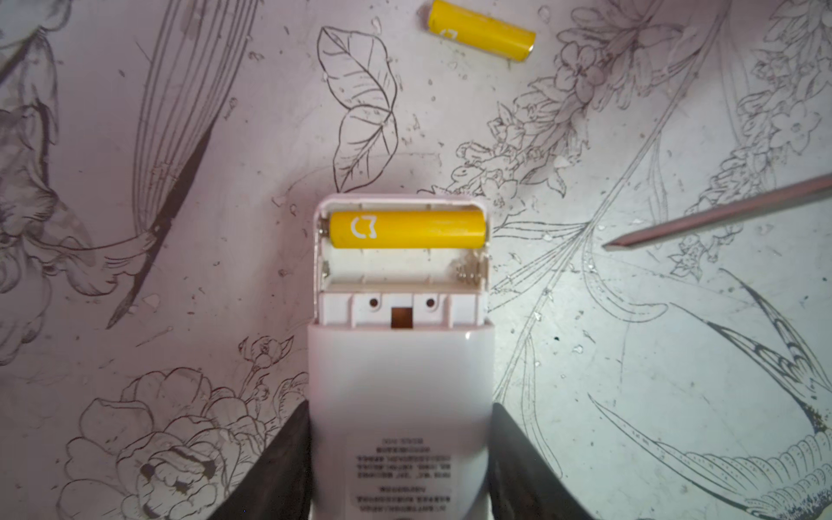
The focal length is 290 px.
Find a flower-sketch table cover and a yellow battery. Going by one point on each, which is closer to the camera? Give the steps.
Flower-sketch table cover: pixel (189, 118), depth ≈ 12.6 cm
Yellow battery: pixel (359, 230), depth ≈ 8.0 cm
Compare the depths: 8.0 < 12.6
Answer: yellow battery
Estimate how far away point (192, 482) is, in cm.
13.7
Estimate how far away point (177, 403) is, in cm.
13.5
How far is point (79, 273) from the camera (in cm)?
13.1
